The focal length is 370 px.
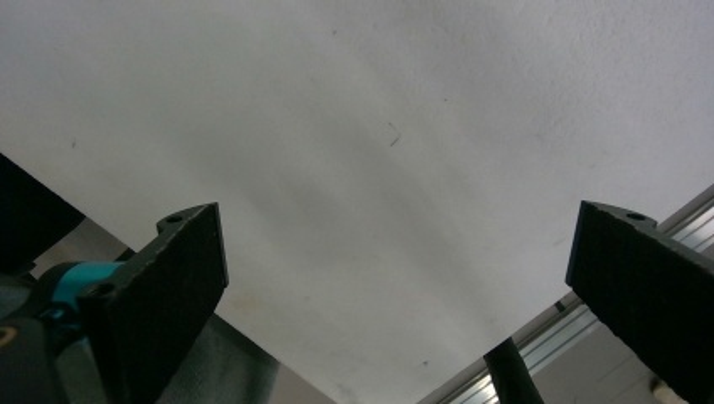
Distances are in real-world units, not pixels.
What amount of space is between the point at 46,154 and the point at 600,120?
0.664ft

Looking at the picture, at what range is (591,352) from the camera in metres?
0.600

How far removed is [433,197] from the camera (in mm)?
144

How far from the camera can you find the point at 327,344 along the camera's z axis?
157 millimetres

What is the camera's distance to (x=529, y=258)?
0.156 meters

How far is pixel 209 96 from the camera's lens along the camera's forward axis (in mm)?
124

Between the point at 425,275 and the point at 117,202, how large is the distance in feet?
0.397

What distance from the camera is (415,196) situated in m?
0.143

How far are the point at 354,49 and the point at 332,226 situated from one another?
6.5 cm

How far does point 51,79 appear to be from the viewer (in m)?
0.118

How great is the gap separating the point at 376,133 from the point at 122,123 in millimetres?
88

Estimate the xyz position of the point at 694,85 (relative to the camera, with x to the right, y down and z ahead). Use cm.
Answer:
(13.2, -4.6, 14.2)

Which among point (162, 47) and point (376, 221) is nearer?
point (162, 47)

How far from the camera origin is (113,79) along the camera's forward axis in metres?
0.120

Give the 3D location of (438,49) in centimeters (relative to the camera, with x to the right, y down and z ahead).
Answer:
(2.9, -5.3, 12.8)

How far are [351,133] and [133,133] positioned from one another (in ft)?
0.246

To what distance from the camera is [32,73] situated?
0.116 meters

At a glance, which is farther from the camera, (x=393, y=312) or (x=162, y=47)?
(x=393, y=312)

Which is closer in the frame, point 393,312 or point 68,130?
point 68,130

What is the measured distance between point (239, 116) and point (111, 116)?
4.2cm

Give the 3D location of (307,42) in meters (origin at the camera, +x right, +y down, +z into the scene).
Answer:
(-0.016, -0.053, 0.123)
